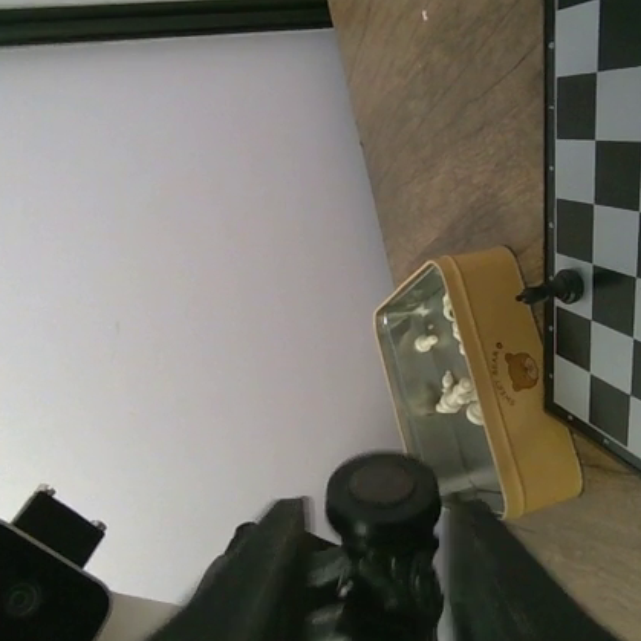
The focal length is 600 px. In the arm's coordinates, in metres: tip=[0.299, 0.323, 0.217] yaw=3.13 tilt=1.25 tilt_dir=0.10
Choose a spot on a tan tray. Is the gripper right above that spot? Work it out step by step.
Tan tray: at (507, 387)
Where the gripper would land: (378, 533)
Error right in the image: about -0.208 m, after correcting for the viewing angle (in raw pixels, the point is right of the landing spot)
Error up in the image: about -0.161 m, after correcting for the viewing angle (in raw pixels, the point is above the landing spot)
Image right, in the arm's axes = (cos(yaw), sin(yaw)) = (cos(3.13), sin(3.13)) = (-1.000, 0.012)
Image up, in the arm's axes = (-sin(yaw), cos(yaw)) = (-0.012, -1.000)
Move = error right * image right + error up * image up = -0.208 * (-1.000, 0.012) + (-0.161) * (-0.012, -1.000) = (0.210, 0.159) m
Target = tip + move = (0.299, 0.323) + (0.210, 0.159) = (0.509, 0.482) m
Distance to move = sqrt(0.210^2 + 0.159^2) = 0.263 m
Lined up (within 0.02 m)? 0.263 >= 0.02, so no
